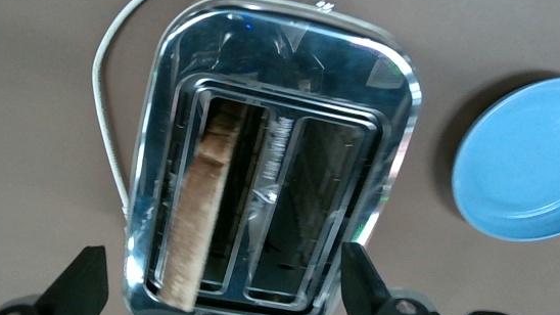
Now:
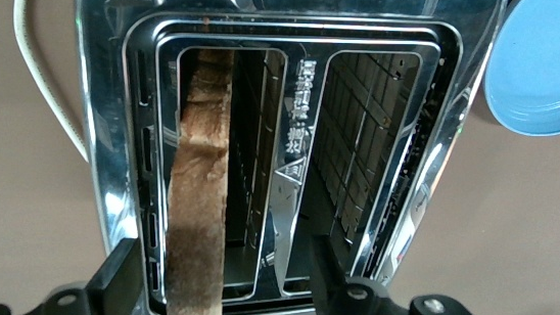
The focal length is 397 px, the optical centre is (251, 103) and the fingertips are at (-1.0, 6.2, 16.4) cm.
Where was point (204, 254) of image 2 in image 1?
[197, 222]
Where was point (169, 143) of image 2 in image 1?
[190, 153]
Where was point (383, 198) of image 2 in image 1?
[326, 232]
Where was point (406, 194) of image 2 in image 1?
[344, 231]
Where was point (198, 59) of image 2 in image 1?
[220, 109]
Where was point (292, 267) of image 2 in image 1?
[256, 280]
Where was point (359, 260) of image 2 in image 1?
[304, 282]
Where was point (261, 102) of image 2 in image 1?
[254, 146]
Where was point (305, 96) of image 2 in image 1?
[282, 141]
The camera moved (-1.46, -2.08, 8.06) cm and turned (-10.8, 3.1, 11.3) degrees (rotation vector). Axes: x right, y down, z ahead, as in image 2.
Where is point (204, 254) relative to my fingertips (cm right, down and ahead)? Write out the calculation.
Same point in image 1: (197, 222)
Lens distortion: small
With the camera's turn undone = (197, 222) rotated by (10.8, -3.1, -11.3) degrees = (194, 155)
Parallax in y = 155 - 254 = -99 px
Pixels from centre = 155 - 103 = 52 px
Depth = (focal length · move down - pixels from centre · move ahead) / parallax = (397 · (-2.08) - 52 · 8.06) / (-99) = (-825.76 - 419.12) / (-99) = -1244.88 / (-99) = 12.6 cm
Right of the camera = (x - centre x) · depth / focal length = (204 - 251) · 12.6 / 397 = -1.5 cm
Down from the camera = (y - centre y) · depth / focal length = (254 - 103) · 12.6 / 397 = 4.8 cm
From the fingertips = (right, down, depth) - fingertips = (-1.5, 4.8, 12.6) - (-1.0, 6.2, 16.4) = (-0.5, -1.4, -3.8) cm
If I closed now, would that point be between the fingertips? no
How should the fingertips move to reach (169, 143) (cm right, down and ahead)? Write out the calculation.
Same point in image 1: (190, 153)
Lens distortion: small
With the camera's turn undone = (190, 153) rotated by (10.8, -3.1, -11.3) degrees = (172, 92)
Parallax in y = 92 - 143 = -51 px
Pixels from centre = 92 - 103 = -11 px
Depth = (focal length · move down - pixels from centre · move ahead) / parallax = (397 · (-2.08) - (-11) · 8.06) / (-51) = (-825.76 - (-88.66)) / (-51) = -737.1 / (-51) = 14.5 cm
Right of the camera = (x - centre x) · depth / focal length = (169 - 251) · 14.5 / 397 = -3.0 cm
Down from the camera = (y - centre y) · depth / focal length = (143 - 103) · 14.5 / 397 = 1.5 cm
From the fingertips = (right, down, depth) - fingertips = (-3.0, 1.5, 14.5) - (-1.0, 6.2, 16.4) = (-2.0, -4.7, -1.9) cm
If I closed now, would that point be between the fingertips? no
